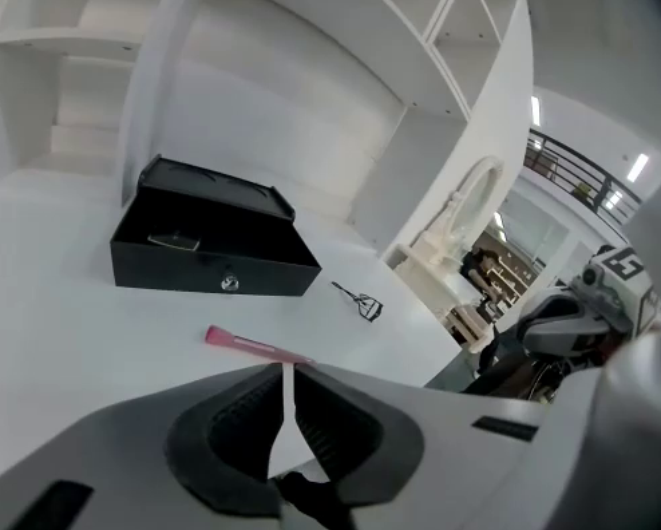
The range offset of the point at x=372, y=123 beyond the pink stick located at x=257, y=345 is forty-two centimetres.
Measured in 3D, the distance from the pink stick located at x=257, y=345 to the point at x=372, y=123 is seventy-three centimetres.
The range from the camera to the point at x=372, y=305 is thirty-eight centimetres.
The point at x=157, y=99 sits twenty-two centimetres from the camera.
Comparing the point at x=434, y=110 with the point at x=305, y=315, the nearer to the camera is the point at x=305, y=315.
Depth-wise, the point at x=383, y=137 exceeds the point at x=387, y=95 by ten centimetres.
Measured in 3D, the distance from the point at x=434, y=110 to the point at x=305, y=315 is seventy-one centimetres.
